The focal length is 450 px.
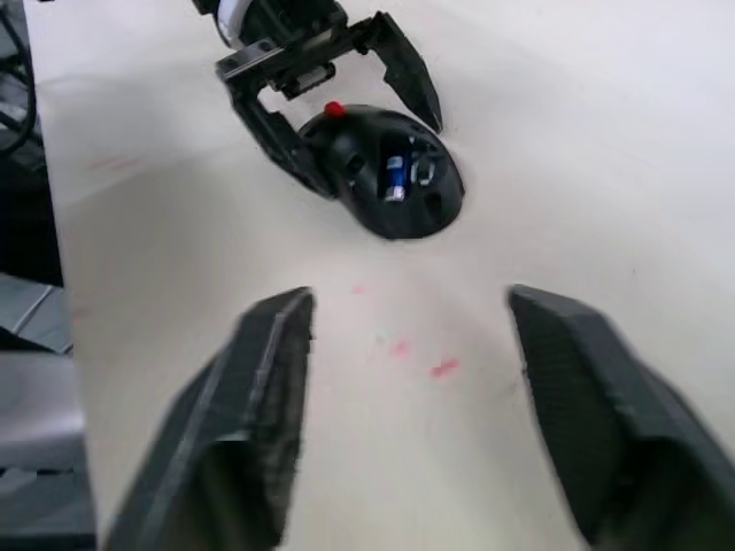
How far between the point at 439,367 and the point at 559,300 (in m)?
0.09

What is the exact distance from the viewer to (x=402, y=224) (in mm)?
210

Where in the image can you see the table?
(442, 369)

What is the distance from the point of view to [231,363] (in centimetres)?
6.6

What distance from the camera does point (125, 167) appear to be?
0.27m

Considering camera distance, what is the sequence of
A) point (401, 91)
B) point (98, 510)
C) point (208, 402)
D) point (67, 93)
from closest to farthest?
1. point (208, 402)
2. point (98, 510)
3. point (401, 91)
4. point (67, 93)

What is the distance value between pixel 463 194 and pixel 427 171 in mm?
26

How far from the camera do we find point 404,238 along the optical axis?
21.5cm

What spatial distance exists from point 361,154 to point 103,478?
6.63 inches

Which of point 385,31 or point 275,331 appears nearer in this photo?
point 275,331

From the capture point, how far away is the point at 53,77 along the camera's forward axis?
0.36 metres

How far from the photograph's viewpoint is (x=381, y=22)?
0.797 feet

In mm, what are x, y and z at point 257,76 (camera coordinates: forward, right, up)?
(218, -52, 95)

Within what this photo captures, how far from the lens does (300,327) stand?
8.2 cm

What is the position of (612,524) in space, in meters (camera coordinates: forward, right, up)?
(0.064, 0.036, -0.036)

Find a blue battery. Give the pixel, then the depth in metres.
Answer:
(395, 173), 0.211 metres

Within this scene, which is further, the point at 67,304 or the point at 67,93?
the point at 67,93

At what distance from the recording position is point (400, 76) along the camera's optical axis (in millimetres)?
254

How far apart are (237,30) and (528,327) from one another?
0.22m
